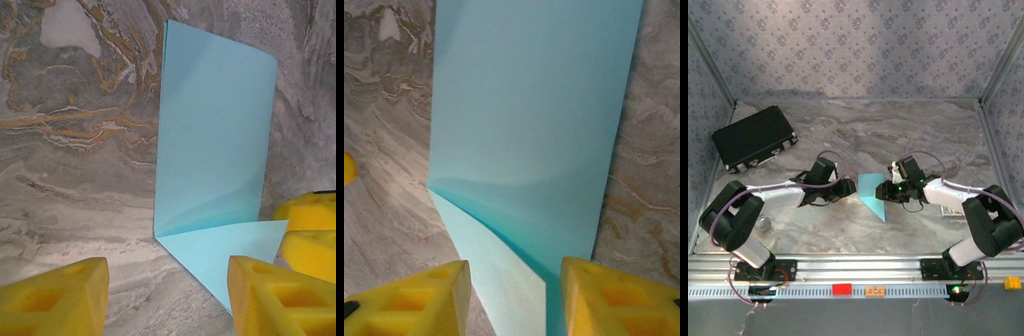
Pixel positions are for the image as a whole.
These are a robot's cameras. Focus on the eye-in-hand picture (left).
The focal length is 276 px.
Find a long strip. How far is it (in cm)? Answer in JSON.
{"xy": [211, 126], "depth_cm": 15.2}
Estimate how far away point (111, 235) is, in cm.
12.0
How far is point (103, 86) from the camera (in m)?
0.106
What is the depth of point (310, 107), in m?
0.237
